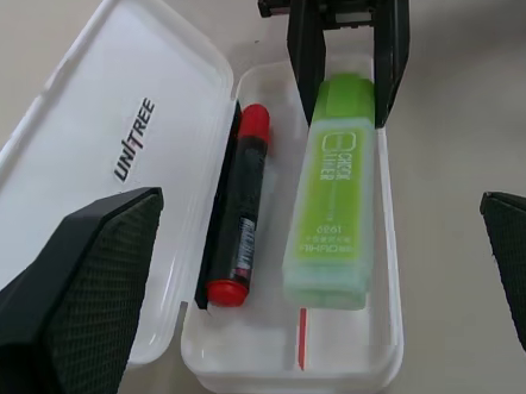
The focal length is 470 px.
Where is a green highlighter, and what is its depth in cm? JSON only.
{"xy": [331, 195], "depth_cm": 17.1}
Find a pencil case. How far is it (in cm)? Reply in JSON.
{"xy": [150, 126], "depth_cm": 22.5}
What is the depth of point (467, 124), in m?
0.25
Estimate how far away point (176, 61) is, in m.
0.25
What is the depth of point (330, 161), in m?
0.18
